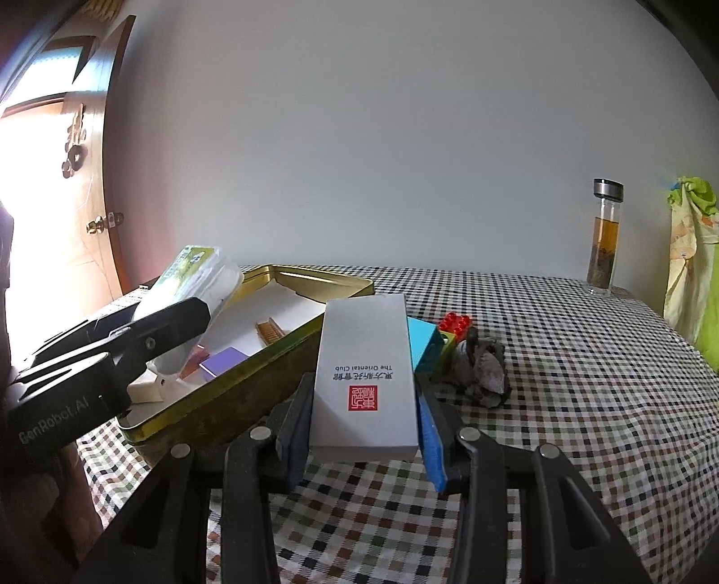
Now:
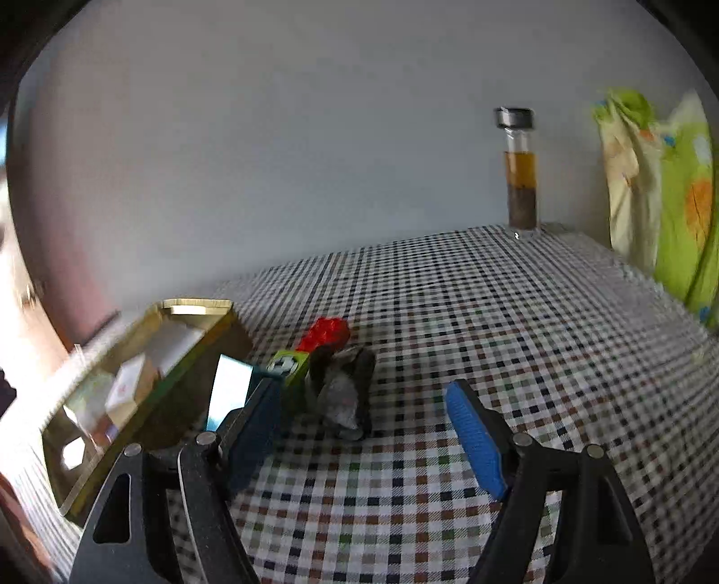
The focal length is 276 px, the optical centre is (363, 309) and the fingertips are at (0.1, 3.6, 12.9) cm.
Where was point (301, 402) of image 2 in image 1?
[447, 372]
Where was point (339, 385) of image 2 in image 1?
[489, 358]
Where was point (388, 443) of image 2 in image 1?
[515, 414]
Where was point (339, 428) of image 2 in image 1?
[482, 394]
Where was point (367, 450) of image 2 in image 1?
[500, 417]
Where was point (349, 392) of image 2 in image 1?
[497, 365]
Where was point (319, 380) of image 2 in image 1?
[471, 353]
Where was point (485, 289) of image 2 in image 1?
[571, 325]
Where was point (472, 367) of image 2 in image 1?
[568, 374]
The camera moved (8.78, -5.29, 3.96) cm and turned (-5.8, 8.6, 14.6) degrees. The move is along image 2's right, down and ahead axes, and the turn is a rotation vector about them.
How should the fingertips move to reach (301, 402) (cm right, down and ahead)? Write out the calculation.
In image 1: (447, 372)
Lens distortion: too large to triangulate
Estimated depth ≈ 19.6 cm
Right of the camera ≈ -4.6 cm
Down from the camera ≈ 7.0 cm
From the fingertips = (right, down, depth) - fingertips = (-4.6, 7.0, 19.6) - (0.1, 3.6, 12.9) = (-4.7, 3.4, 6.7) cm
Between the fingers? no
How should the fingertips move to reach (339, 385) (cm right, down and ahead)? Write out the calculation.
In image 1: (489, 358)
Lens distortion: too large to triangulate
Estimated depth ≈ 17.4 cm
Right of the camera = (x - centre x) × depth / focal length = (339 - 363) × 17.4 / 276 = -1.5 cm
Down from the camera = (y - centre y) × depth / focal length = (385 - 309) × 17.4 / 276 = 4.8 cm
From the fingertips = (right, down, depth) - fingertips = (-1.5, 4.8, 17.4) - (0.1, 3.6, 12.9) = (-1.6, 1.2, 4.5) cm
Between the fingers? no
